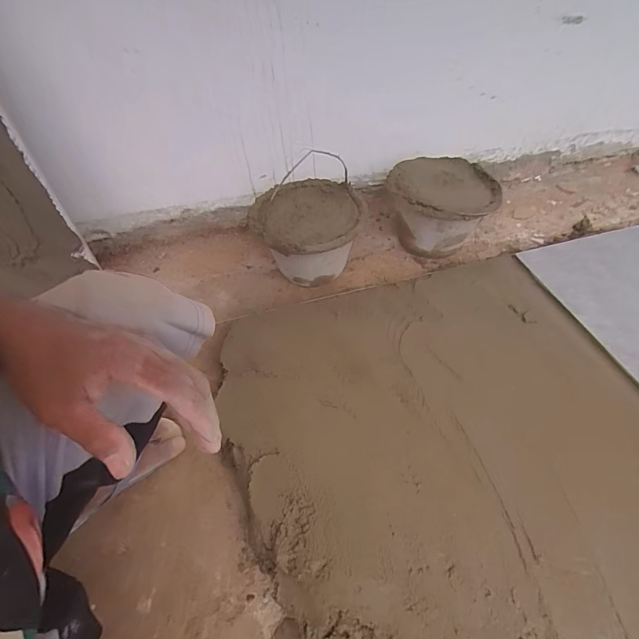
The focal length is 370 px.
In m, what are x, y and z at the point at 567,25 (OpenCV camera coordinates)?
(0.539, -0.638, 0.813)

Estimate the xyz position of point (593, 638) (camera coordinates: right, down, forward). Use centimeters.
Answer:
(32.4, 37.7, 44.2)

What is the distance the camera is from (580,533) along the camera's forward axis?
51.2 cm

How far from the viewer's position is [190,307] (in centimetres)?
38.0

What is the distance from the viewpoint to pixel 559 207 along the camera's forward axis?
105.2cm

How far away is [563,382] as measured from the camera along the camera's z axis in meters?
0.626

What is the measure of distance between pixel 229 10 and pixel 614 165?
46.35 inches

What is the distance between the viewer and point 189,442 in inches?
25.86

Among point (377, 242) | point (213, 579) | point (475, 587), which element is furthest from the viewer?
point (377, 242)

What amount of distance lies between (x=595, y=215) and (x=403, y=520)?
99.9 cm

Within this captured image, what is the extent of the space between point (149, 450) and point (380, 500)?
15.23 inches

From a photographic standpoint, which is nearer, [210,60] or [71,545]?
[71,545]

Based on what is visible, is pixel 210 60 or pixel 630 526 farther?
pixel 210 60

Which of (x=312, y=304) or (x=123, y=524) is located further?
(x=312, y=304)

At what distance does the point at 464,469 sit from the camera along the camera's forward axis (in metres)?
0.573

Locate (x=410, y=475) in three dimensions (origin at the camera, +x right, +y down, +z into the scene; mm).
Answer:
(140, 239, 575)

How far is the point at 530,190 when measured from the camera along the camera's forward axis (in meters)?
1.132

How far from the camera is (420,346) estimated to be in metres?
0.715

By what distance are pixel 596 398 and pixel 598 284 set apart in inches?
11.69

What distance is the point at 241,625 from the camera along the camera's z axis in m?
0.500

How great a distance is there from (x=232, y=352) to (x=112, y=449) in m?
0.491

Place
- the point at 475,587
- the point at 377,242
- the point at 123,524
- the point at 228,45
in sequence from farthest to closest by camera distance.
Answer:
the point at 377,242
the point at 228,45
the point at 123,524
the point at 475,587

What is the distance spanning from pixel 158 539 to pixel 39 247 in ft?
2.032
